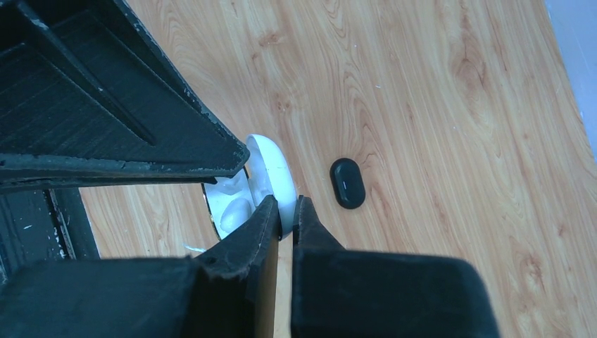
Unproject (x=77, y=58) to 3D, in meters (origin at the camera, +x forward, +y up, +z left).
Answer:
(0.089, 0.032, 0.065)

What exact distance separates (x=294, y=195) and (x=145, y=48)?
0.083 meters

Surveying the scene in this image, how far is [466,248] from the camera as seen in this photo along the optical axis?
0.424m

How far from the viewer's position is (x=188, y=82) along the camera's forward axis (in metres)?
0.390

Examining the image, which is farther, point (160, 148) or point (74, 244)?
point (74, 244)

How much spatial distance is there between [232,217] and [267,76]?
0.299 metres

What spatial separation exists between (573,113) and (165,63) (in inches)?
22.89

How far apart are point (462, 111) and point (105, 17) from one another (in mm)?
452

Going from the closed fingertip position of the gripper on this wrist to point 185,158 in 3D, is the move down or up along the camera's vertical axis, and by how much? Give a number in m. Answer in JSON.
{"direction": "up", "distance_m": 0.021}

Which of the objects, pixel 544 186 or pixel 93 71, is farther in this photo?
pixel 544 186

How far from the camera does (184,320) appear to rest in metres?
0.035

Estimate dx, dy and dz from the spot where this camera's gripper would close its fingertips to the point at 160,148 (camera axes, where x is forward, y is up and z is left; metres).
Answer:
(-0.045, 0.025, 0.041)

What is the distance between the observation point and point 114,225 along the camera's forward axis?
37.2cm

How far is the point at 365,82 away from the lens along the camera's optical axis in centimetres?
41.7

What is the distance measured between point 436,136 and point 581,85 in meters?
0.235

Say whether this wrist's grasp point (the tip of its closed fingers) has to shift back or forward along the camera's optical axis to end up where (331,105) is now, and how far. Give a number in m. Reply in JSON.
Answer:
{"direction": "forward", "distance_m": 0.261}

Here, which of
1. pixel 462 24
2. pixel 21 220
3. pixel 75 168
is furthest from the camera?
pixel 462 24

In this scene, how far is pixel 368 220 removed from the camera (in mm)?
410

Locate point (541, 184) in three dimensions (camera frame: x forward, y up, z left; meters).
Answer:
(0.441, -0.026, -0.363)

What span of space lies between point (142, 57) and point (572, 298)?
61.2cm

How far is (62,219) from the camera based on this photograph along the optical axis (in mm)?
368

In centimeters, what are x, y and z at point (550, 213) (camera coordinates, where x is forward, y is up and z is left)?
(44.1, -6.7, -37.6)

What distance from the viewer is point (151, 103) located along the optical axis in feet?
0.344

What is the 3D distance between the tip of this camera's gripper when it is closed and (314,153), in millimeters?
260

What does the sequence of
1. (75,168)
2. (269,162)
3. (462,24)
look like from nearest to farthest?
(75,168) < (269,162) < (462,24)

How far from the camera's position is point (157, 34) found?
0.387m

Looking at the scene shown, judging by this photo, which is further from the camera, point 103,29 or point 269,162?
point 269,162
